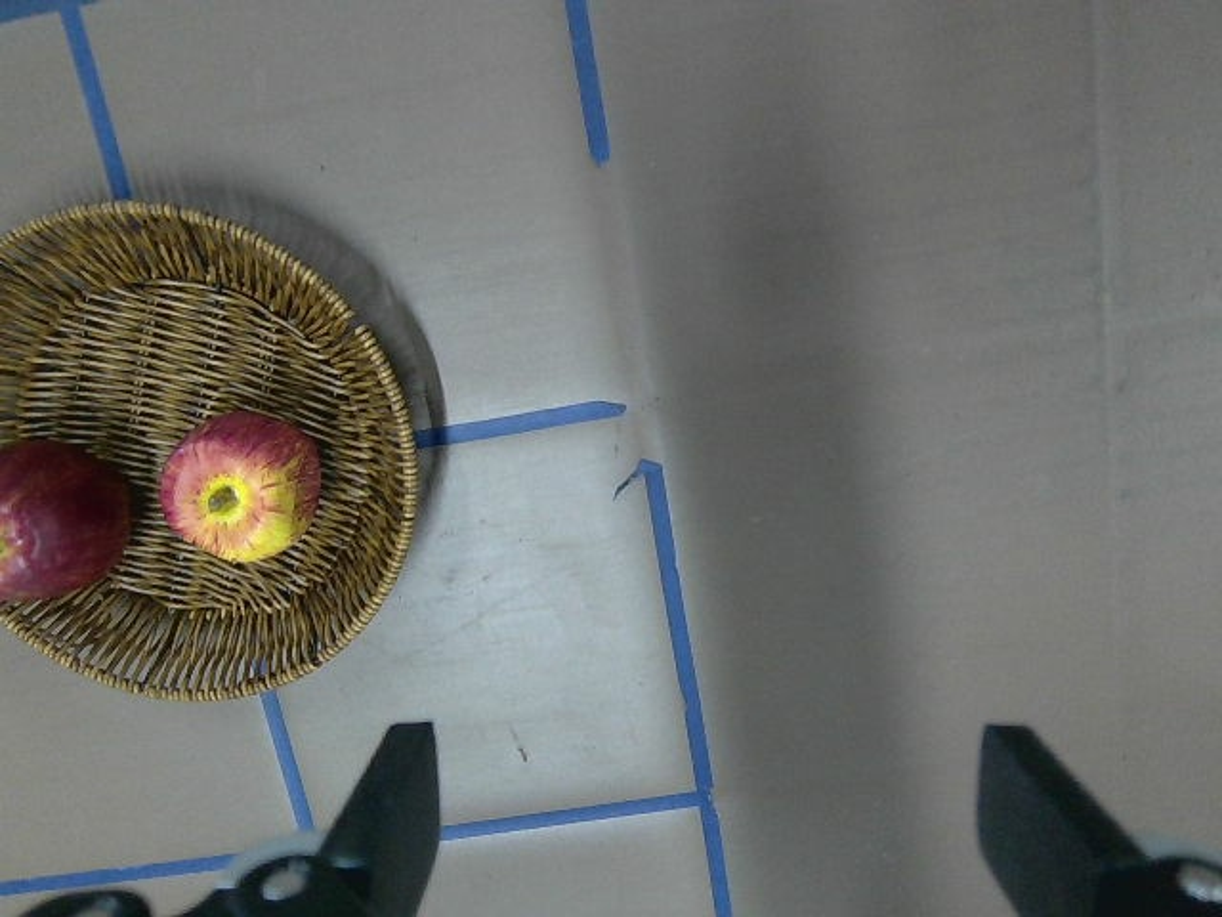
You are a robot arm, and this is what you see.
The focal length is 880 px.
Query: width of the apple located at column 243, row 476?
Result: I'd put it at 6.8 centimetres.
